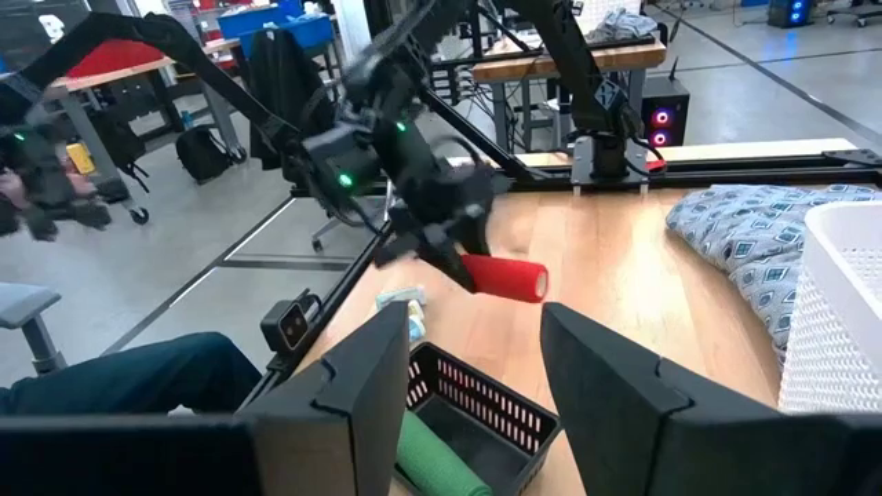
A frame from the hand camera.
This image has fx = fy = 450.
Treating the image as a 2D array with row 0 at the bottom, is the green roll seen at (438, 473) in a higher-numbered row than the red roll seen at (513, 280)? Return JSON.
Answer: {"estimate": "no"}
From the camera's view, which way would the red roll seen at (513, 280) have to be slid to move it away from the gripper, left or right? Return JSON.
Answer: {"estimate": "right"}
